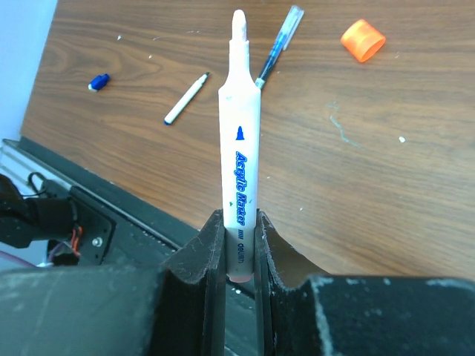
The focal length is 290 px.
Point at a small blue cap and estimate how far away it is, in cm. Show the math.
Pixel: (99, 81)
Endpoints: (90, 89), (109, 75)
Apparent size = √((109 − 90)² + (89 − 75)²) = 24 px
Actual size ≈ 3.8 cm
Distance from the camera = focal length × actual size / apparent size = 290 × 3.8 / 24 = 45.9 cm
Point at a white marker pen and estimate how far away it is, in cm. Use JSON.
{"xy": [240, 96], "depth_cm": 8.7}
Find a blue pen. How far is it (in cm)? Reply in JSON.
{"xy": [295, 14], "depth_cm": 30.9}
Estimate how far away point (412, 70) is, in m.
0.258
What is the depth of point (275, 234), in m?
0.108
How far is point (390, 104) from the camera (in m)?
0.264
